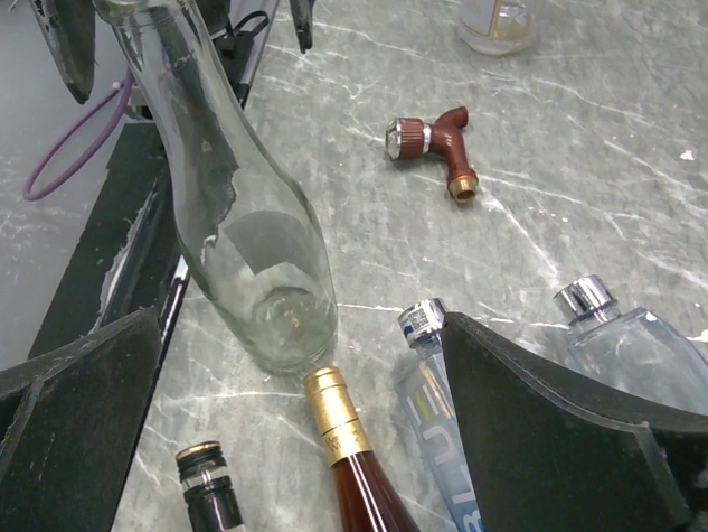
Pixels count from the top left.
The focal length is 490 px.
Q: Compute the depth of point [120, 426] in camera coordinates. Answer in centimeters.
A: Depth: 11.6 centimeters.
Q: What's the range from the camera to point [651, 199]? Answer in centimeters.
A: I'd say 44.1 centimeters.
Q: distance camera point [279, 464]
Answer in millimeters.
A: Depth: 348 millimeters.
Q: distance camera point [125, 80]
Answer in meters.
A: Depth: 0.552 meters.
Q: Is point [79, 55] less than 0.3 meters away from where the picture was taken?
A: Yep.
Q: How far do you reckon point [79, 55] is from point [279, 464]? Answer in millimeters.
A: Looks like 286 millimeters.
